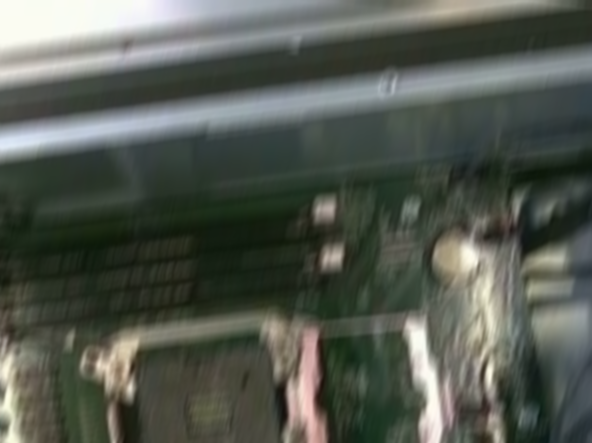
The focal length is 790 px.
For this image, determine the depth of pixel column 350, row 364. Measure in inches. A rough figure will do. 13
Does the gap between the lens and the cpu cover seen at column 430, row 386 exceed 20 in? No
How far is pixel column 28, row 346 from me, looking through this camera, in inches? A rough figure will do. 13
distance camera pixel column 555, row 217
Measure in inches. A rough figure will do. 15
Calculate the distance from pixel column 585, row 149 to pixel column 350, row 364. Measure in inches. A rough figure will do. 6
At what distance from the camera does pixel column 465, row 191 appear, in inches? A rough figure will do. 14
